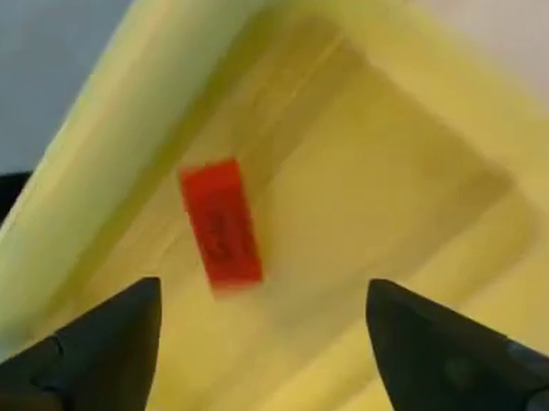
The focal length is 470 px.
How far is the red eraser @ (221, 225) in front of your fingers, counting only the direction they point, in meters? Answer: 0.057
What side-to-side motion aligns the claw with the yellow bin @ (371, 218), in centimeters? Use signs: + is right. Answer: +3.7
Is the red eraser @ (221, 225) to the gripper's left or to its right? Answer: left
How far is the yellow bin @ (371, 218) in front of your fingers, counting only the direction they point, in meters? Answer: 0.050
